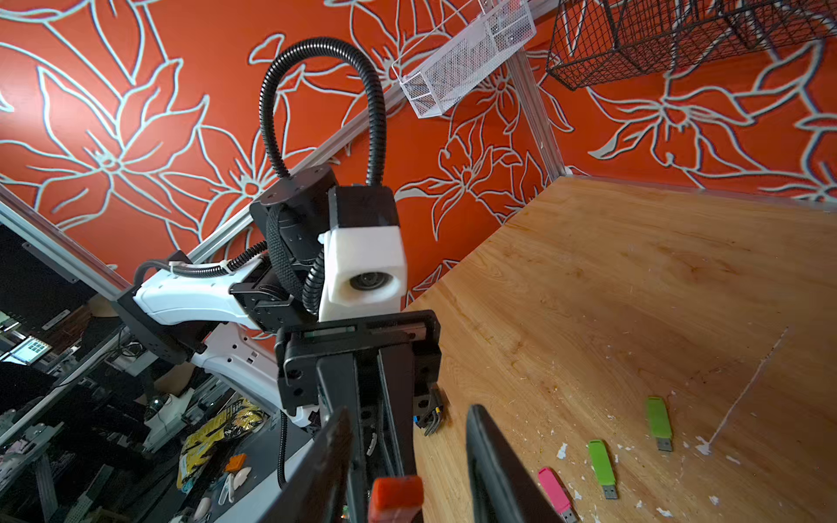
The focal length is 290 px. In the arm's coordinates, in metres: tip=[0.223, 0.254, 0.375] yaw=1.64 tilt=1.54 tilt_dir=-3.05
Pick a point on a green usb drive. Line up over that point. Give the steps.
Green usb drive: pixel (600, 458)
Where the gripper would land: below the picture
Error right in the picture ≈ 0.041 m
Error up in the picture ≈ 0.134 m
Picture right, in the arm's axes = (cos(yaw), sin(yaw)) = (cos(1.64), sin(1.64)) = (-0.069, 0.998)
Picture up, in the arm's axes = (-sin(yaw), cos(yaw)) = (-0.998, -0.069)
Move = error right × picture right + error up × picture up = 0.041 × (-0.069, 0.998) + 0.134 × (-0.998, -0.069) = (-0.137, 0.032) m
Goal = tip + move = (0.223, 0.254) + (-0.137, 0.032) = (0.086, 0.286) m
Length of the move = √((-0.137)² + 0.032²) = 0.141 m
Lined up before the move (within 0.02 m)? 0.141 ≥ 0.02, so no
